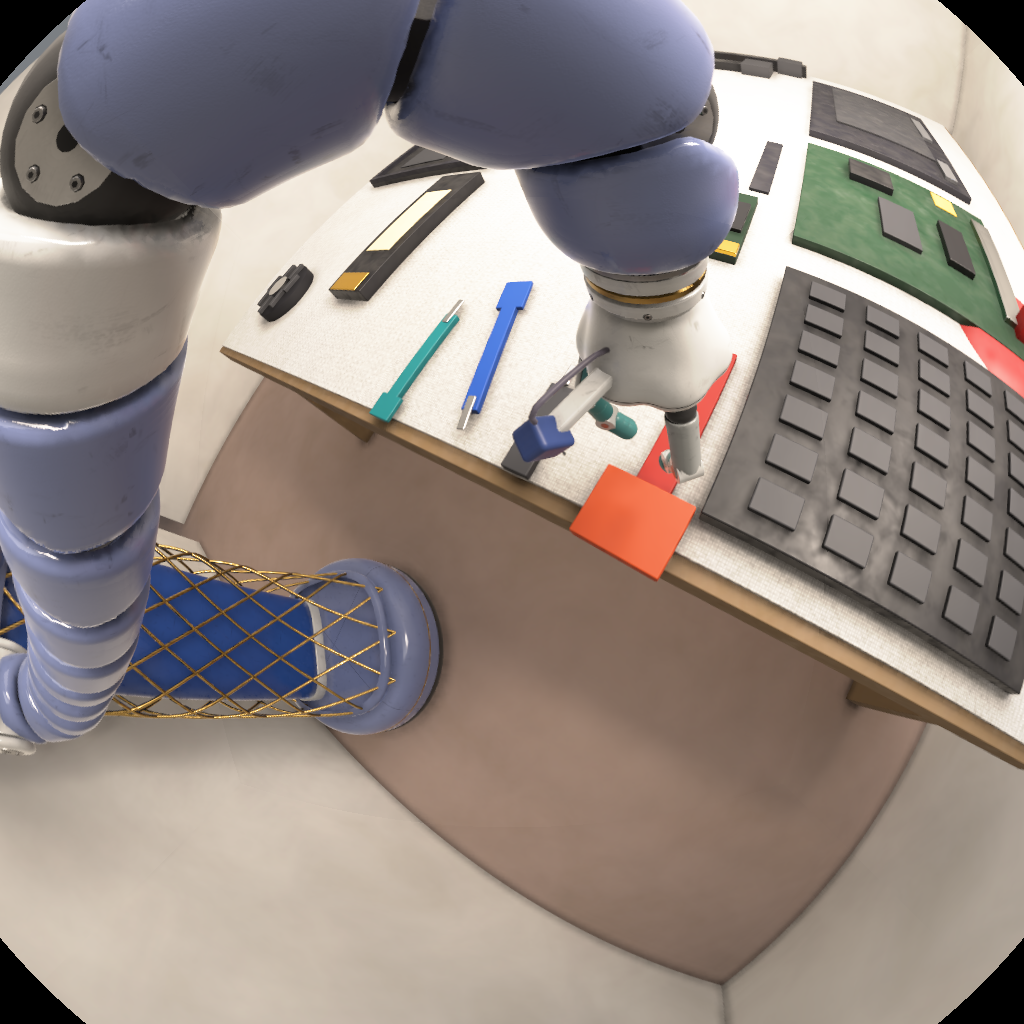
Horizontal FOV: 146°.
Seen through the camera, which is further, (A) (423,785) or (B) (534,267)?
(A) (423,785)

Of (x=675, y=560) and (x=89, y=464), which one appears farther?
(x=675, y=560)

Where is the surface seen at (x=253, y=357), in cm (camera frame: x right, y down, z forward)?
(-65.5, -39.1, 81.9)

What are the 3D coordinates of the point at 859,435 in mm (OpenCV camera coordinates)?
(357, -79, 298)

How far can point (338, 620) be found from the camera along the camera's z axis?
1.01 metres

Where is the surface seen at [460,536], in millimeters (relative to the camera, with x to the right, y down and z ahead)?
(-167, 79, 1291)

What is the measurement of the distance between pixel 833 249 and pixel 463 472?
664mm

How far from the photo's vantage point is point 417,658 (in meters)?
1.04

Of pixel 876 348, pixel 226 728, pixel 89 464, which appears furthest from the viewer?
pixel 226 728

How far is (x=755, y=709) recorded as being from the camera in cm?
83.6

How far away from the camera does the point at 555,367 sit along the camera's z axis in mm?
482

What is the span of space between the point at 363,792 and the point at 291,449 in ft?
5.11

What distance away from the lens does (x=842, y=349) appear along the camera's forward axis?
0.33 m

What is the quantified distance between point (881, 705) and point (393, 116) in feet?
3.75

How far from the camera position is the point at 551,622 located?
1106mm

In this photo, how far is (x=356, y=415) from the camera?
0.59 metres

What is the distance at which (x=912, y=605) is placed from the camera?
23.9cm

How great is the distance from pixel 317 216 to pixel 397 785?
9.892 feet

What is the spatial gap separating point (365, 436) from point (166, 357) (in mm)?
1574

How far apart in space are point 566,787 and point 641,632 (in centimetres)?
49.3

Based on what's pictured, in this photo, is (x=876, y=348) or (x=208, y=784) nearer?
(x=876, y=348)

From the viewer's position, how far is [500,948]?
58.4 cm

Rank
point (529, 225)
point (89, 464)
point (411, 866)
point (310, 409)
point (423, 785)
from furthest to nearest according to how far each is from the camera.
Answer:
1. point (310, 409)
2. point (423, 785)
3. point (411, 866)
4. point (529, 225)
5. point (89, 464)
